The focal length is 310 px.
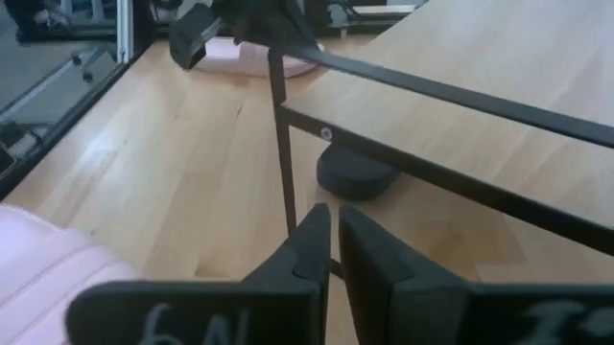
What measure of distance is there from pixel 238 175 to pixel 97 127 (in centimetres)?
23.9

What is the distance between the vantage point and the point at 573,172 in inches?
5.29

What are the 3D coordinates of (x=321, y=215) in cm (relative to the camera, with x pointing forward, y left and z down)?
(9.5, -0.5, 1.3)

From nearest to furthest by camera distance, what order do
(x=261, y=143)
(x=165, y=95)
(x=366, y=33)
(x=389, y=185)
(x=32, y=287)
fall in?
(x=32, y=287)
(x=389, y=185)
(x=261, y=143)
(x=165, y=95)
(x=366, y=33)

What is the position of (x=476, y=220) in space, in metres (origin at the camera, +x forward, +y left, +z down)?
(0.306, -0.166, 0.049)

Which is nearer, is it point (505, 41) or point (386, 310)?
point (386, 310)

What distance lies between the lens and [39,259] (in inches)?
8.14

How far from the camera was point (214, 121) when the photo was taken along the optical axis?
43.3cm

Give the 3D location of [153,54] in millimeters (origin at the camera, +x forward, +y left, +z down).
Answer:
(616, 302, -231)

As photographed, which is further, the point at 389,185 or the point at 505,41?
the point at 389,185

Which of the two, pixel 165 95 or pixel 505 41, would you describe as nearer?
pixel 505 41

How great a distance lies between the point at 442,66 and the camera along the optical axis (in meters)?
0.21

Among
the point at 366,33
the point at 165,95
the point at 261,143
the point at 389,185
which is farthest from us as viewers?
the point at 366,33

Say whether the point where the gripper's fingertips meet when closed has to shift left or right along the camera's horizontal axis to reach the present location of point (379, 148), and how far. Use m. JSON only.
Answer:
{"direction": "right", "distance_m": 0.025}

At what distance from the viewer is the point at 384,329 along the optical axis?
2.65 inches

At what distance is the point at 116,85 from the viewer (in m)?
0.53

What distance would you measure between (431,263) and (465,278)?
0.757ft

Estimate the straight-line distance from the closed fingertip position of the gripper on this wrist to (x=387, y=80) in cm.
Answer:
6.5

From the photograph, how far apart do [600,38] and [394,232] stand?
0.22m

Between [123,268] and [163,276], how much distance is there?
0.154 ft

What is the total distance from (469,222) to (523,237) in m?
0.05

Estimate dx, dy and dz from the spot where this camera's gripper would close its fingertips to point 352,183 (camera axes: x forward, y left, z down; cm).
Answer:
(19.9, -3.4, -0.6)

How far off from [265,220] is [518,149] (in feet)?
0.72

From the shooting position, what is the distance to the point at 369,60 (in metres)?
0.23

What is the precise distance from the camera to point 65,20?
2.245 ft

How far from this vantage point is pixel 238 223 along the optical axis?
0.992 ft

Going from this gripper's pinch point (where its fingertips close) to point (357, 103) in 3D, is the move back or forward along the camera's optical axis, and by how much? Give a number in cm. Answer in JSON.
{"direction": "forward", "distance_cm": 7.2}
